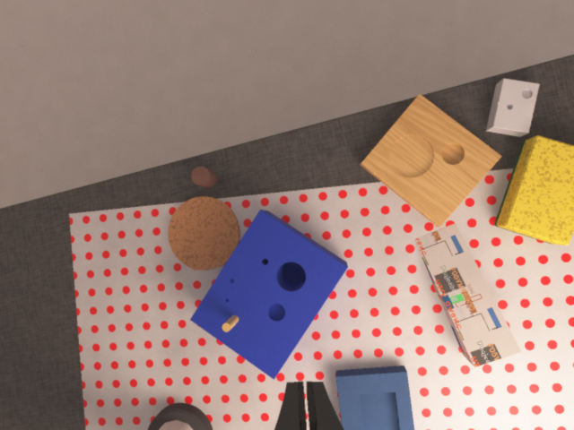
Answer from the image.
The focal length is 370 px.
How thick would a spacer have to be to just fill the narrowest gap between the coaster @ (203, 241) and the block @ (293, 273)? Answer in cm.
0.8 cm
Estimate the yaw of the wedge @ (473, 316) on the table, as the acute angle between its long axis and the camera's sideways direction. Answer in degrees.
68°
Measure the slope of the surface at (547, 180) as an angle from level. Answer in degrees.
0°
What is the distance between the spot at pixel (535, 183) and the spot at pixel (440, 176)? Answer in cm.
10.4 cm
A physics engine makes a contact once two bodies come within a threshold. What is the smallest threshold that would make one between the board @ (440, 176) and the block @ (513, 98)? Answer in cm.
1.9 cm
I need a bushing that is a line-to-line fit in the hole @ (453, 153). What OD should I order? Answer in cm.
2.8 cm
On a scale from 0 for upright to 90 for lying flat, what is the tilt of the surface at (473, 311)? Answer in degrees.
76°
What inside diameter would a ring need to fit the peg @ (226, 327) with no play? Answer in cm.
1.0 cm
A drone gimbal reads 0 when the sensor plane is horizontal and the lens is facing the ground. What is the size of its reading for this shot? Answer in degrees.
7°
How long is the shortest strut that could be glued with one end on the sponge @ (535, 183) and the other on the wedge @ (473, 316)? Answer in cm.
4.3 cm
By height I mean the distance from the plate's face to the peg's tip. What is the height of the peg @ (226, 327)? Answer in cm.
3.5 cm
